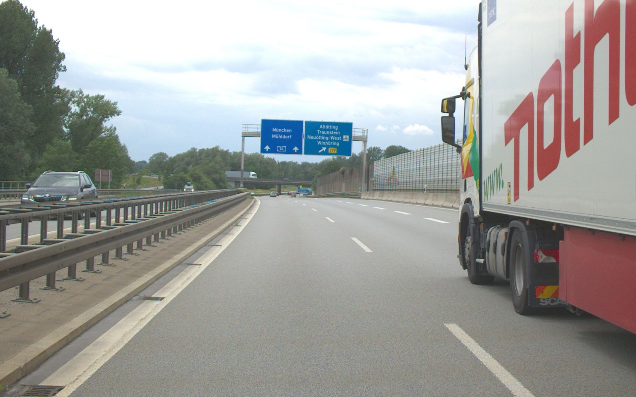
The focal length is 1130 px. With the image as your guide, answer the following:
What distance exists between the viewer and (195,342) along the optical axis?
11.0m

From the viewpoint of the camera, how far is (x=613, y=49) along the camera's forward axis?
8.83 m

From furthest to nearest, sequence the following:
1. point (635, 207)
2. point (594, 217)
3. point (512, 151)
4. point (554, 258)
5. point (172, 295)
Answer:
point (172, 295) > point (512, 151) > point (554, 258) > point (594, 217) > point (635, 207)

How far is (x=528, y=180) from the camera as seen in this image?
12.2m

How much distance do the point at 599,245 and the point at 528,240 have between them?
2119 millimetres

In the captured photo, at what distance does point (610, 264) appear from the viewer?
9287 millimetres

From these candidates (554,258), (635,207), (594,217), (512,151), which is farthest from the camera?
(512,151)

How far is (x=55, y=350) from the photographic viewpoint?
981cm

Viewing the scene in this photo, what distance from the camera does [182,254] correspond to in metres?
22.5

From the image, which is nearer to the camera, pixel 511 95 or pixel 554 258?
pixel 554 258

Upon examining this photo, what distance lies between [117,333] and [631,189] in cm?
564

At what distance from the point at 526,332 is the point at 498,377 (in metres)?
2.80

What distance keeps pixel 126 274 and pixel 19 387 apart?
8646 millimetres

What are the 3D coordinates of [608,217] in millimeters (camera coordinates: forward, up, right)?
(9029, -181, 2324)

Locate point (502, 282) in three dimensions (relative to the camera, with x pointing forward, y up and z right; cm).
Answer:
(1460, -113, 240)

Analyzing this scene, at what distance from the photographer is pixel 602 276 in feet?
31.5

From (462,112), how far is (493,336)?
5620 mm

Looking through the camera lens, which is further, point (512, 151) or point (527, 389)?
point (512, 151)

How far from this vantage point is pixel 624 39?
27.9 feet

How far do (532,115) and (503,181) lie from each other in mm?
2210

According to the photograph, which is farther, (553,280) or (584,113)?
(553,280)

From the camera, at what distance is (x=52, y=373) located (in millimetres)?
9168

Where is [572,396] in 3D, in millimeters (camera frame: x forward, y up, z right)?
(8253, -1462, 1869)
